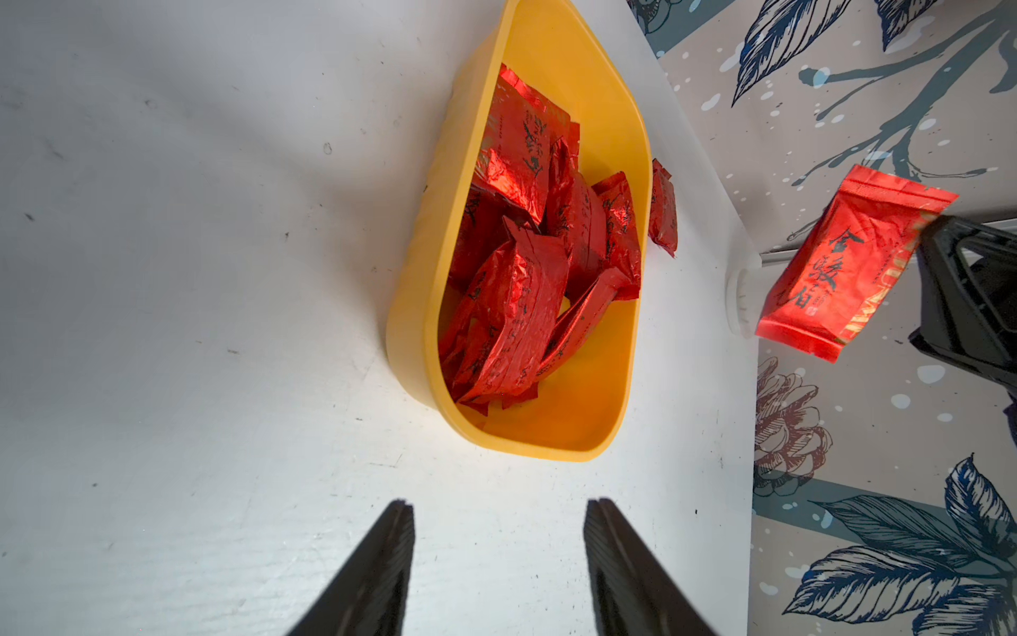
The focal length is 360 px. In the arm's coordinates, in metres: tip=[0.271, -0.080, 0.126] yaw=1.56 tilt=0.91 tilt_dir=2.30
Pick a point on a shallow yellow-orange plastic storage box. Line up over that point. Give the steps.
Shallow yellow-orange plastic storage box: pixel (588, 398)
Spot straight below the gripper: (343, 436)
Error right in the picture ≈ 0.155 m
Error up in the picture ≈ 0.007 m
Picture right, in the arm's axes = (cos(yaw), sin(yaw)) = (cos(1.56), sin(1.56)) = (0.011, 1.000)
Picture up, in the arm's axes = (-sin(yaw), cos(yaw)) = (-1.000, 0.011)
Move = error right × picture right + error up × picture up = 0.155 × (0.011, 1.000) + 0.007 × (-1.000, 0.011) = (-0.005, 0.155) m
New position = tip + move = (0.271, -0.080) + (-0.005, 0.155) = (0.266, 0.075) m
Distance to move = √((-0.005)² + 0.155²) = 0.155 m
Lined up before moving (within 0.02 m)? 0.155 ≥ 0.02, so no
